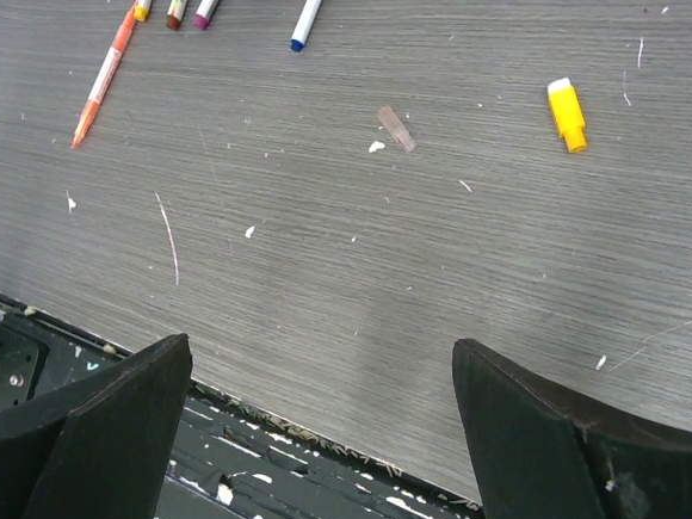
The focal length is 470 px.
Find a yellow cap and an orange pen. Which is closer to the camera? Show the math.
Yellow cap: at (562, 96), depth ≈ 25.7 cm
Orange pen: at (103, 80), depth ≈ 40.5 cm
Depths: 25.7 < 40.5
Answer: yellow cap
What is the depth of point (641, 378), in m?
0.239
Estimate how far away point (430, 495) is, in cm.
27.4
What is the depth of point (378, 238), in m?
0.301
